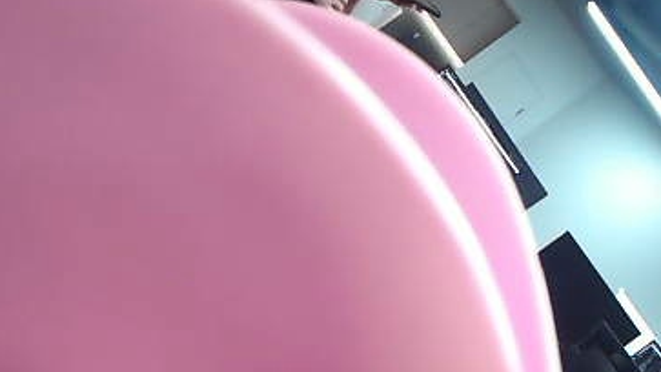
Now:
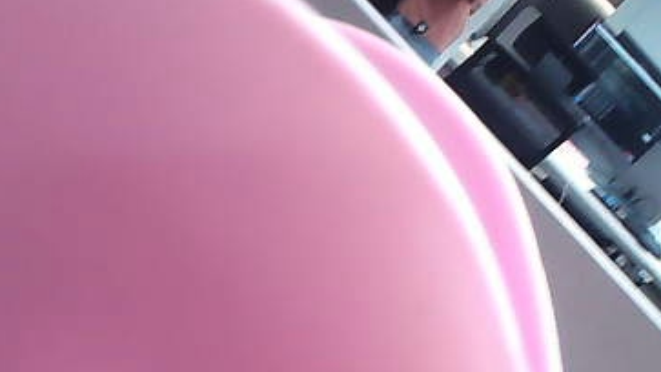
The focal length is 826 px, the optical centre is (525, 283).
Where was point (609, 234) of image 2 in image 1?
hidden
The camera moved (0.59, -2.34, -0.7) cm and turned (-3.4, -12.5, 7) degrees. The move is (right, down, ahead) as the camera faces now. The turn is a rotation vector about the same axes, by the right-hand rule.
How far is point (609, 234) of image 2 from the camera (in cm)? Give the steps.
Match in image 1: hidden, so can't triangulate
Depth ≈ 323.2 cm
